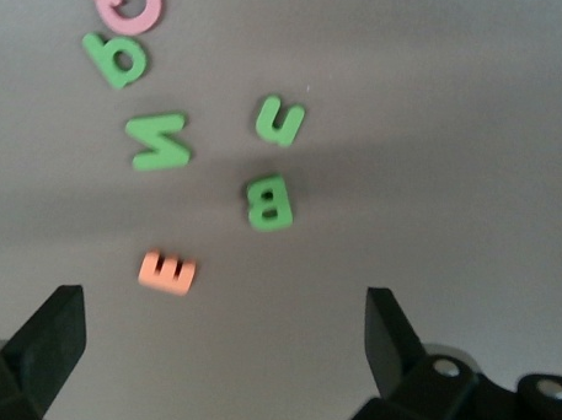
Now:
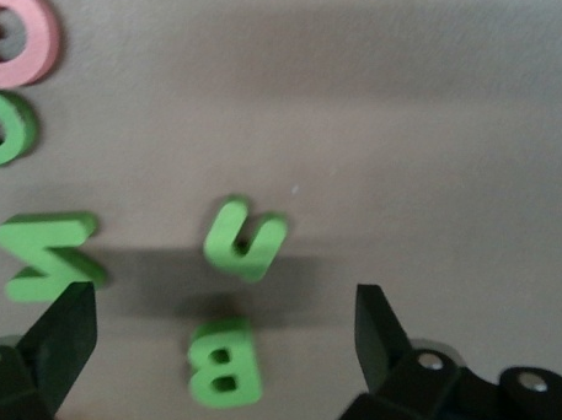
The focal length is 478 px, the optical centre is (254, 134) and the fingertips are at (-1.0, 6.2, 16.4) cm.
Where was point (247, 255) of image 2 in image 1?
[281, 129]
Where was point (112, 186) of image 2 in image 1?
[196, 93]
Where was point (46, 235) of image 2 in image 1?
[157, 125]
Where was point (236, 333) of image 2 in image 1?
[276, 179]
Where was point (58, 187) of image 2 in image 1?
[164, 95]
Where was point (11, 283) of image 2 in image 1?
[136, 158]
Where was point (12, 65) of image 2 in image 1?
[137, 20]
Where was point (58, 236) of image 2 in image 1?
[165, 125]
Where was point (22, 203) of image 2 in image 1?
[142, 106]
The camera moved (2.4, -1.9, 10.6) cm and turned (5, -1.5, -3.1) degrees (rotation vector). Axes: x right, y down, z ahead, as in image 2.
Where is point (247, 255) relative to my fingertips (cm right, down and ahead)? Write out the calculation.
In image 1: (281, 129)
Lens distortion: small
Corrected for the turn = (281, 129) rotated by (-5, 1.5, 3.1) degrees = (293, 173)
Disparity in y = 173 - 255 = -82 px
Pixels from centre = 173 - 134 = 39 px
Depth = (focal length * move down - pixels from centre * move ahead) / disparity = (478 * (-1.9) - 39 * 10.6) / (-82) = (-908.2 - 413.4) / (-82) = -1321.6 / (-82) = 16.1 cm
Right of the camera = (x - centre x) * depth / focal length = (247 - 254) * 16.1 / 478 = -0.2 cm
Down from the camera = (y - centre y) * depth / focal length = (255 - 134) * 16.1 / 478 = 4.1 cm
From the fingertips = (right, down, depth) - fingertips = (-0.2, 4.1, 16.1) - (-1.0, 6.2, 16.4) = (0.8, -2.1, -0.3) cm
Would closing now pinch that exact spot? no
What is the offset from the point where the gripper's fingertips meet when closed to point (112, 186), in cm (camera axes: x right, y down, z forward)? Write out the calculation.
In image 1: (196, 93)
Lens distortion: small
Corrected for the turn = (196, 93) rotated by (-5, 1.5, 3.1) degrees = (210, 132)
Disparity in x = 210 - 112 = 98 px
Pixels from centre = 210 - 254 = -44 px
Depth = (focal length * move right - pixels from centre * move ahead) / disparity = (478 * 2.4 - (-44) * 10.6) / 98 = (1147.2 - (-466.4)) / 98 = 1613.6 / 98 = 16.5 cm
Right of the camera = (x - centre x) * depth / focal length = (112 - 254) * 16.5 / 478 = -4.9 cm
Down from the camera = (y - centre y) * depth / focal length = (186 - 134) * 16.5 / 478 = 1.8 cm
From the fingertips = (right, down, depth) - fingertips = (-4.9, 1.8, 16.5) - (-1.0, 6.2, 16.4) = (-3.9, -4.4, 0.1) cm
Would closing now pinch that exact spot? no
